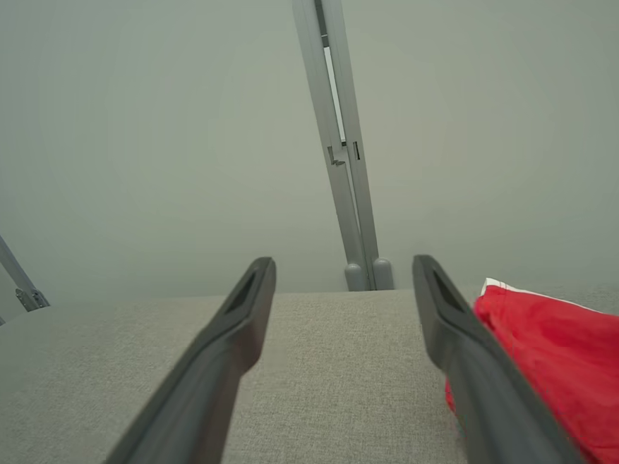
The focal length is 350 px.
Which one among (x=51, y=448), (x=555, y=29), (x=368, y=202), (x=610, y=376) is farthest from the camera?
(x=368, y=202)

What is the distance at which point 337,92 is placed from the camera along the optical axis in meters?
0.595

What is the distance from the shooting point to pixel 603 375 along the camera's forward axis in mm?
213

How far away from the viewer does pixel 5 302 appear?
36.77 inches

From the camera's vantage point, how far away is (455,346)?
2.99 inches

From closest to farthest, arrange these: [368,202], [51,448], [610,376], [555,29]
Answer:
[610,376]
[51,448]
[555,29]
[368,202]

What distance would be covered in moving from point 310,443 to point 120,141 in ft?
2.165

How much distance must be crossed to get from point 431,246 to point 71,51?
759 millimetres

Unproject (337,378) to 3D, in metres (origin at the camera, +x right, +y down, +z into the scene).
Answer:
(0.027, 0.139, 0.326)

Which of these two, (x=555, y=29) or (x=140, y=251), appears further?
(x=140, y=251)

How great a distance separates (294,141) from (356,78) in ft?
0.498

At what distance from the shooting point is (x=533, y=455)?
52 millimetres

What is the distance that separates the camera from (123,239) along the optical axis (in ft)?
2.682

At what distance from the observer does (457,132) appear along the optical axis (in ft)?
1.920

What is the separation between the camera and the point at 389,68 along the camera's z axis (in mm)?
560

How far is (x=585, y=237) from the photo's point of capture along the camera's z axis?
612 mm

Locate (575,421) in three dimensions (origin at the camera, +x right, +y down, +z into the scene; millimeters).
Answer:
(151, 108, 181)

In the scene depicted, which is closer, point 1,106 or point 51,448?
point 51,448

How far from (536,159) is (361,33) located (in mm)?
364

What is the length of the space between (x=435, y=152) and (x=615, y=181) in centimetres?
31.0

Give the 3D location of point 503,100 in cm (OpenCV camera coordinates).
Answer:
(31.8, -21.6, 54.7)

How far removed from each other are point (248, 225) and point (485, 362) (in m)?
0.693
